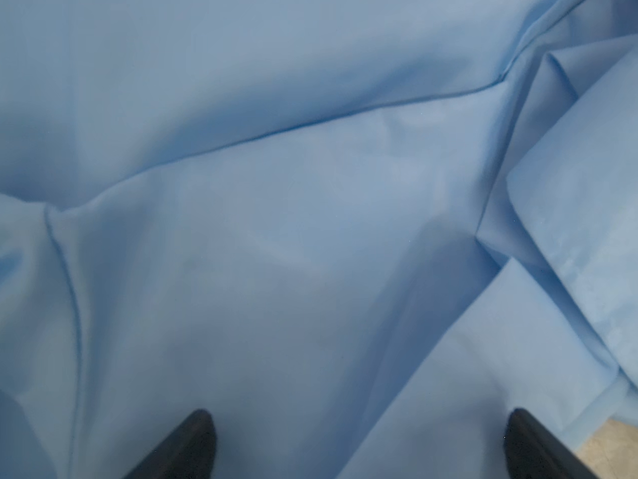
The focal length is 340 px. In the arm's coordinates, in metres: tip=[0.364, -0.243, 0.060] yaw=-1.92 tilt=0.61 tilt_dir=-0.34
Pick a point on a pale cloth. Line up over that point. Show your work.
Pale cloth: at (304, 175)
Where the gripper would land: (360, 425)
Offset right in the picture ≈ -0.018 m
Offset up in the picture ≈ 0.071 m
Picture right, in the arm's axes = (cos(yaw), sin(yaw)) = (cos(-1.92), sin(-1.92)) = (-0.342, -0.940)
Picture up, in the arm's axes = (-sin(yaw), cos(yaw)) = (0.940, -0.342)
Move = offset right × picture right + offset up × picture up = -0.018 × (-0.342, -0.940) + 0.071 × (0.940, -0.342) = (0.073, -0.007) m
New position = tip + move = (0.364, -0.243) + (0.073, -0.007) = (0.437, -0.250) m
Distance to move = √(0.073² + (-0.007)²) = 0.073 m
Lined up already (within 0.02 m)? 0.073 ≥ 0.02, so no
